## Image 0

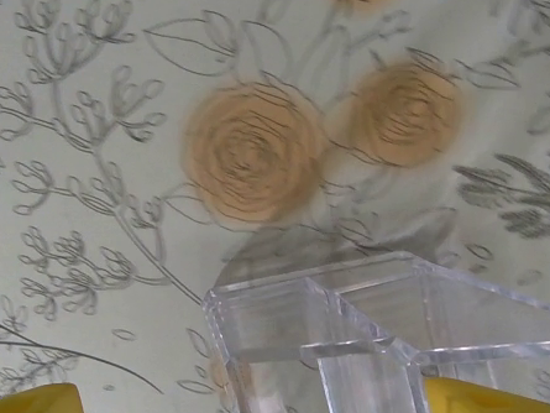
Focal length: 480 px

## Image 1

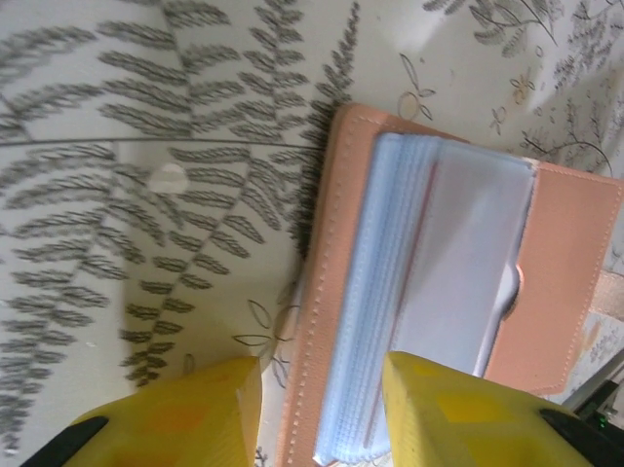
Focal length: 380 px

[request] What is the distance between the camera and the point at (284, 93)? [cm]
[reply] 8.0 cm
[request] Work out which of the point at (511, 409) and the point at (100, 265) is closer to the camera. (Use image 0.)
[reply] the point at (511, 409)
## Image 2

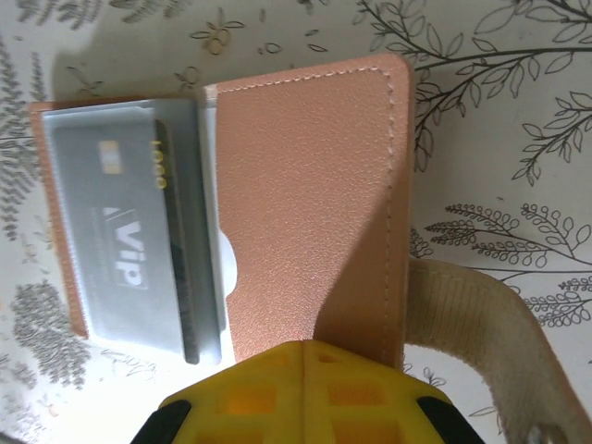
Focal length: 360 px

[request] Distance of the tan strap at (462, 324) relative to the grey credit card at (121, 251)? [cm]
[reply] 11.4 cm
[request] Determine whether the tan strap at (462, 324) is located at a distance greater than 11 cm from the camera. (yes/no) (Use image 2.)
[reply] no
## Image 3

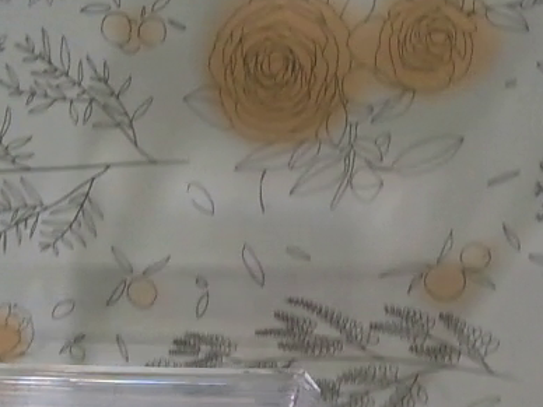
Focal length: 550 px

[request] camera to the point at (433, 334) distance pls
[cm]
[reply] 15.6 cm
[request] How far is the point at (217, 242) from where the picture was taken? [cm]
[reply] 16.2 cm
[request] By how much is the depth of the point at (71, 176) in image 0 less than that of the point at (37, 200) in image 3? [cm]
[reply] 2.7 cm
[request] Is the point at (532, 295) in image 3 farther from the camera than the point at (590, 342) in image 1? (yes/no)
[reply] no
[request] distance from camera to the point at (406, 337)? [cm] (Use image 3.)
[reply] 15.6 cm
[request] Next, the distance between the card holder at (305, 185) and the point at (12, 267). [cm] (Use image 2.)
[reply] 18.8 cm
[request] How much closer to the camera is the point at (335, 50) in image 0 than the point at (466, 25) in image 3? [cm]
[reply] 2.5 cm
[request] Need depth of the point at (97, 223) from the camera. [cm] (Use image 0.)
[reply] 14.2 cm
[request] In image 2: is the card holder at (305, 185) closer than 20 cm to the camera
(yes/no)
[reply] yes
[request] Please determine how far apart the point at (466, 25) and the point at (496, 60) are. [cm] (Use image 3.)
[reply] 1.3 cm
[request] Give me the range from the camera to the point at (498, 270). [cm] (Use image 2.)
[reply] 9.9 cm
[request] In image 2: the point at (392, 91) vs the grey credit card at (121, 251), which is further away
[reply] the grey credit card at (121, 251)
